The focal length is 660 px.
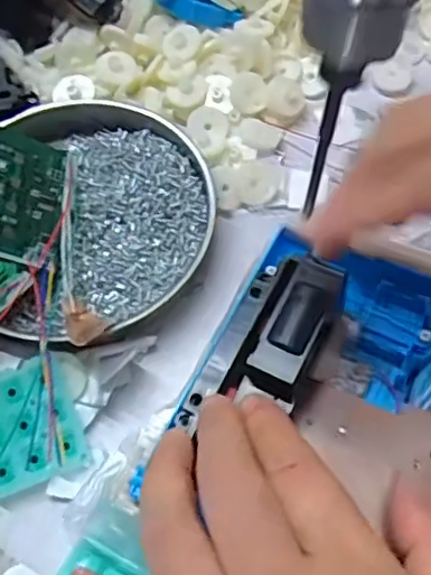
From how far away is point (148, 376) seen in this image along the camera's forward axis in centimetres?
31.0

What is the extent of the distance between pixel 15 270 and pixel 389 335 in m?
0.17

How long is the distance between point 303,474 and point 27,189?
19.7cm

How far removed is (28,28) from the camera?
0.39m

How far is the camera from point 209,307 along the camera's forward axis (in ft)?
1.07

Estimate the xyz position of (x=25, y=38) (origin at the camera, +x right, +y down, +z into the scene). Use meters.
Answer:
(-0.113, -0.148, 0.390)

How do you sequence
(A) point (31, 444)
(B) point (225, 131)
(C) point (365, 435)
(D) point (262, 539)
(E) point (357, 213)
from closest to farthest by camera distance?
1. (D) point (262, 539)
2. (E) point (357, 213)
3. (C) point (365, 435)
4. (A) point (31, 444)
5. (B) point (225, 131)

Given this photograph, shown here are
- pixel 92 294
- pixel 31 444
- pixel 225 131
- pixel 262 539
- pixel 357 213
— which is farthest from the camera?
pixel 225 131

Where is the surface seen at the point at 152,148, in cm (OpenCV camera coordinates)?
(-3.3, -7.4, 34.9)

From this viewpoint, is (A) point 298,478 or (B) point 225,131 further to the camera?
(B) point 225,131

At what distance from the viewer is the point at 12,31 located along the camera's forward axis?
393mm

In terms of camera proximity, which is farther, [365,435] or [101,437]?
[101,437]

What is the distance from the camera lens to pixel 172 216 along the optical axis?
0.34 metres

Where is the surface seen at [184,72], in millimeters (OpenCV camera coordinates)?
(-18, -121, 369)

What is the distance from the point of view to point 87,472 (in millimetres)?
290

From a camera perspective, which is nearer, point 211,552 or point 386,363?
point 211,552

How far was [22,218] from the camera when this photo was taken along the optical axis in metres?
0.31

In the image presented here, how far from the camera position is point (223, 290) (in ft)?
1.08

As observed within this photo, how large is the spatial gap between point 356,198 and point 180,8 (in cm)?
21.7

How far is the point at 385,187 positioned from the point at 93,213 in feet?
0.57

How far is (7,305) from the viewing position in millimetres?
299

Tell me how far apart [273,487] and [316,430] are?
0.06 meters

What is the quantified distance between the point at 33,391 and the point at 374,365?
5.78 inches
